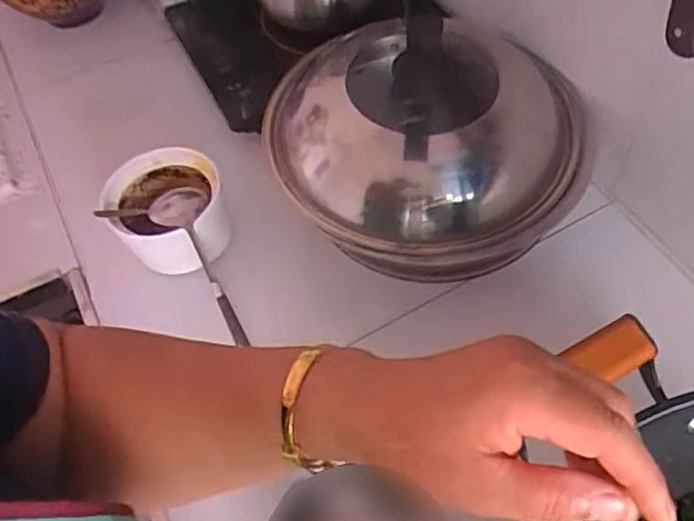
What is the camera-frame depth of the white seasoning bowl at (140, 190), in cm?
74.0
